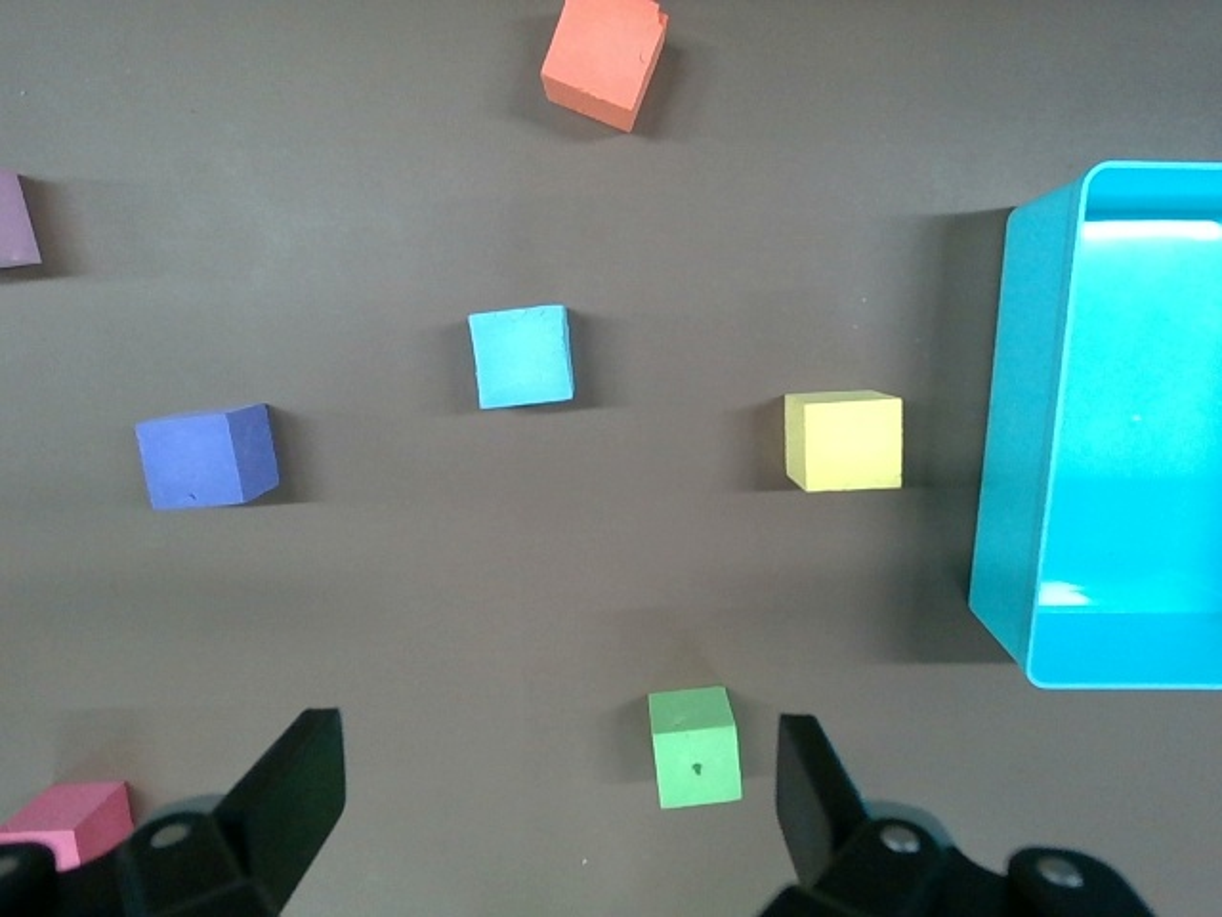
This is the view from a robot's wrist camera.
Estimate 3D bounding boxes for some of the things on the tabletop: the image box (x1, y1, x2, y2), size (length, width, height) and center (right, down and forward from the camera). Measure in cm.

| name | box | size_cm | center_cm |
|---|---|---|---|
| blue cube | [136, 403, 279, 510] | [6.8, 6.2, 6.4] | [-27.5, -0.4, 51.5] |
| yellow cube | [785, 392, 903, 491] | [6.9, 6.4, 6.1] | [15.6, -1.6, 51.5] |
| green cube | [649, 686, 743, 808] | [6.7, 6.0, 5.6] | [6.3, 21.5, 56.1] |

